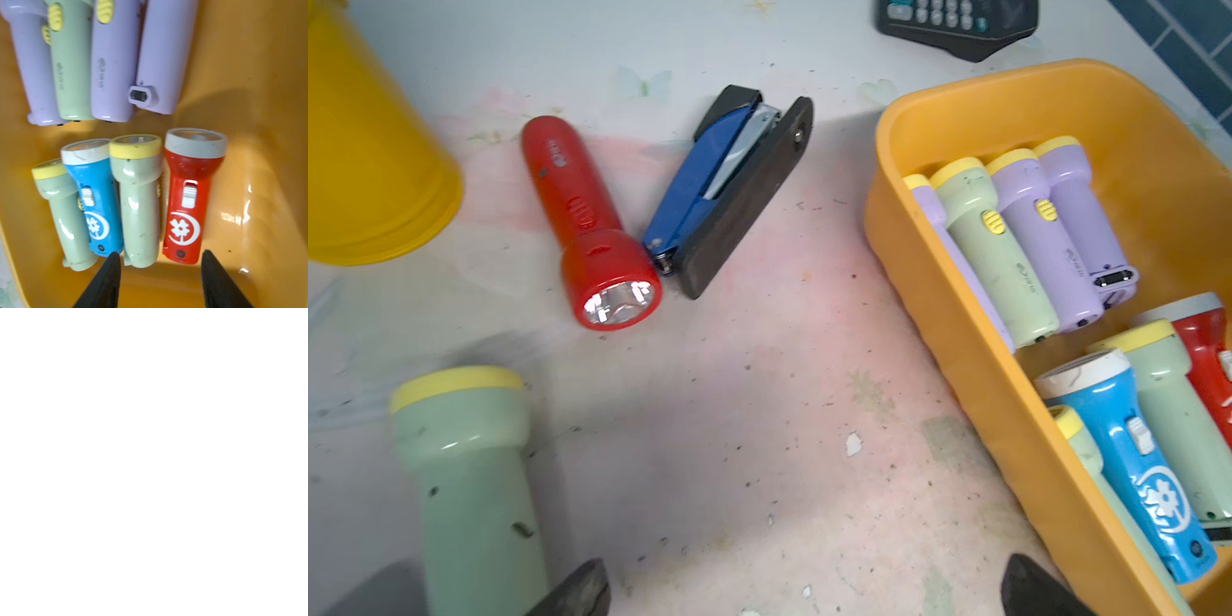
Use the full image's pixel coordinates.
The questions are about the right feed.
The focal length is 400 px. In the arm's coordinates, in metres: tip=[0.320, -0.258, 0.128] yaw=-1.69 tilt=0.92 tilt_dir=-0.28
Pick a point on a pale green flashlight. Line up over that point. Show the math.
Pale green flashlight: at (469, 477)
Going straight down, the gripper lands at: (756, 548)
Offset right in the picture ≈ -0.118 m
Offset up in the picture ≈ 0.024 m
Picture right, in the arm's axes = (cos(yaw), sin(yaw)) = (cos(-1.69), sin(-1.69)) = (-0.119, -0.993)
Picture up, in the arm's axes = (-sin(yaw), cos(yaw)) = (0.993, -0.119)
Move = offset right · picture right + offset up · picture up = -0.118 · (-0.119, -0.993) + 0.024 · (0.993, -0.119) = (0.038, 0.114) m
Goal = tip + move = (0.320, -0.258) + (0.038, 0.114) = (0.358, -0.144) m
Length of the move = √(0.038² + 0.114²) = 0.120 m
Lined up before the move (within 0.02 m)? 0.120 ≥ 0.02, so no
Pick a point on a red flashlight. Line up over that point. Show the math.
Red flashlight: at (582, 219)
Going straight down, the gripper lands at: (756, 548)
Offset right in the picture ≈ -0.101 m
Offset up in the picture ≈ 0.143 m
Picture right, in the arm's axes = (cos(yaw), sin(yaw)) = (cos(-1.69), sin(-1.69)) = (-0.119, -0.993)
Picture up, in the arm's axes = (-sin(yaw), cos(yaw)) = (0.993, -0.119)
Move = offset right · picture right + offset up · picture up = -0.101 · (-0.119, -0.993) + 0.143 · (0.993, -0.119) = (0.154, 0.083) m
Goal = tip + move = (0.320, -0.258) + (0.154, 0.083) = (0.474, -0.175) m
Length of the move = √(0.154² + 0.083²) = 0.175 m
Lined up before the move (within 0.02 m)? 0.175 ≥ 0.02, so no
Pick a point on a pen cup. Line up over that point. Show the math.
Pen cup: at (329, 139)
Going straight down, the gripper lands at: (756, 548)
Offset right in the picture ≈ -0.197 m
Offset up in the picture ≈ 0.151 m
Picture right, in the arm's axes = (cos(yaw), sin(yaw)) = (cos(-1.69), sin(-1.69)) = (-0.119, -0.993)
Picture up, in the arm's axes = (-sin(yaw), cos(yaw)) = (0.993, -0.119)
Move = offset right · picture right + offset up · picture up = -0.197 · (-0.119, -0.993) + 0.151 · (0.993, -0.119) = (0.173, 0.178) m
Goal = tip + move = (0.320, -0.258) + (0.173, 0.178) = (0.493, -0.080) m
Length of the move = √(0.173² + 0.178²) = 0.248 m
Lined up before the move (within 0.02 m)? 0.248 ≥ 0.02, so no
